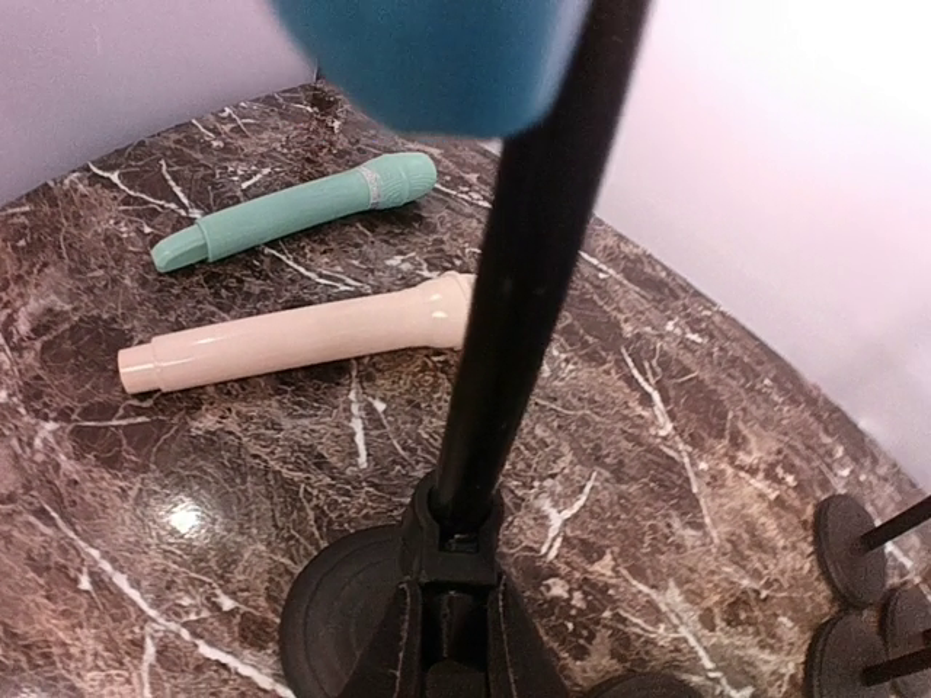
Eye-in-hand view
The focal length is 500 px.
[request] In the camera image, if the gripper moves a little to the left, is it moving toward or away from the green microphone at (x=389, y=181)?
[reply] Toward.
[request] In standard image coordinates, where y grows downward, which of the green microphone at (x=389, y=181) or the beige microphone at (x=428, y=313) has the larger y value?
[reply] The beige microphone.
